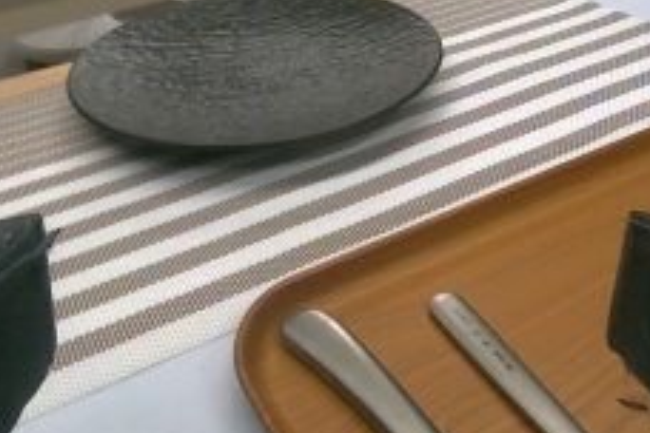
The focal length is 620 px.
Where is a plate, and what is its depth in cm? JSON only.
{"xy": [272, 66], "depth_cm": 36.2}
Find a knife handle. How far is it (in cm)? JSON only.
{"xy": [323, 343], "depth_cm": 19.4}
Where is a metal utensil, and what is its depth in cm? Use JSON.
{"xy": [457, 317], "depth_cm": 20.0}
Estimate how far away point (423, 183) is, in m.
0.270
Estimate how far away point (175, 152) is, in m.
0.310
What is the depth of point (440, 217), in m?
0.229
